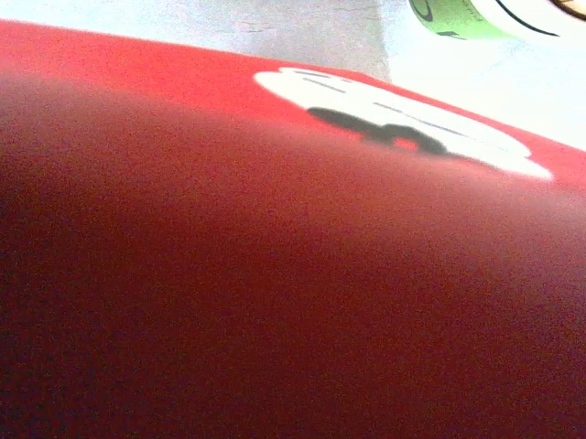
Identify the one closer to the camera: pixel (x=454, y=21) or pixel (x=317, y=52). Use a full sentence.
For pixel (x=454, y=21) versus pixel (x=317, y=52), closer to the camera is pixel (x=454, y=21).
How far from pixel (x=298, y=16) is pixel (x=317, y=52)? Use a full sentence.
Measured point to point, pixel (x=317, y=52) and pixel (x=298, y=16) are 23 millimetres apart.
depth of pixel (x=328, y=57)
Use a full sentence.
Looking through the camera, pixel (x=328, y=57) is about 224 millimetres away.
For this image, determine the depth of pixel (x=298, y=16). Use a full sentence.
Pixel (x=298, y=16) is at a depth of 216 millimetres.
